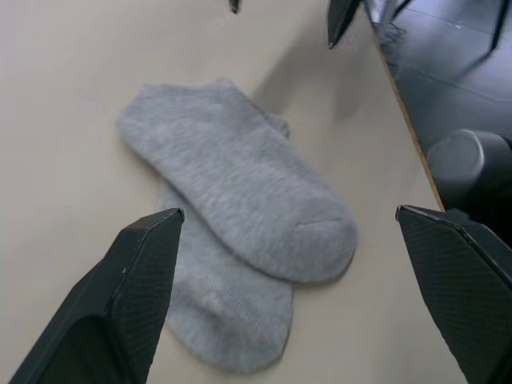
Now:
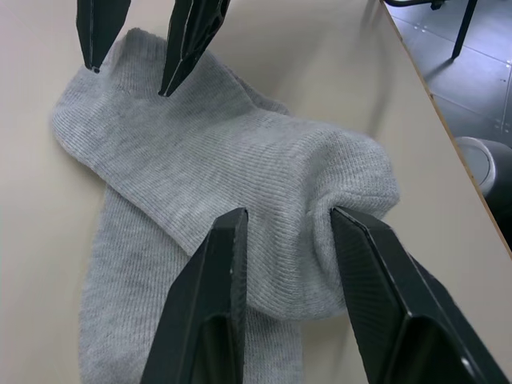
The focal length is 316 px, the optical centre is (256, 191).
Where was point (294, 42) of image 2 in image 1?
[300, 59]
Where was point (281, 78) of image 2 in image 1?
[288, 89]
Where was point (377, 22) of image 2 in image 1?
[373, 37]
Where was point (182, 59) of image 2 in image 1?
moved
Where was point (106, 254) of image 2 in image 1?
hidden
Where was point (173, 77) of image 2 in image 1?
moved
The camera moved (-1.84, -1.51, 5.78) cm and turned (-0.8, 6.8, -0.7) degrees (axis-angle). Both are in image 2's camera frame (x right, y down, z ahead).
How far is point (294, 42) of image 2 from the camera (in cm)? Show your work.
Match in image 1: (300, 59)
Lens distortion: small
Corrected for the turn = (300, 59) rotated by (0.8, -6.8, 0.7) degrees = (264, 55)
Parallax in x = 264 - 294 = -30 px
Pixels from centre = 264 - 256 = 8 px
Depth = (focal length × move right - pixels from centre × move ahead) / parallax = (316 × (-1.84) - 8 × 5.78) / (-30) = (-581.44 - 46.24) / (-30) = -627.68 / (-30) = 20.9 cm
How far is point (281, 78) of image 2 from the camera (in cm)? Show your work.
Match in image 1: (288, 89)
Lens distortion: small
Corrected for the turn = (288, 89) rotated by (0.8, -6.8, 0.7) degrees = (252, 85)
Parallax in x = 252 - 281 = -29 px
Pixels from centre = 252 - 256 = -4 px
Depth = (focal length × move right - pixels from centre × move ahead) / parallax = (316 × (-1.84) - (-4) × 5.78) / (-29) = (-581.44 - (-23.12)) / (-29) = -558.32 / (-29) = 19.3 cm
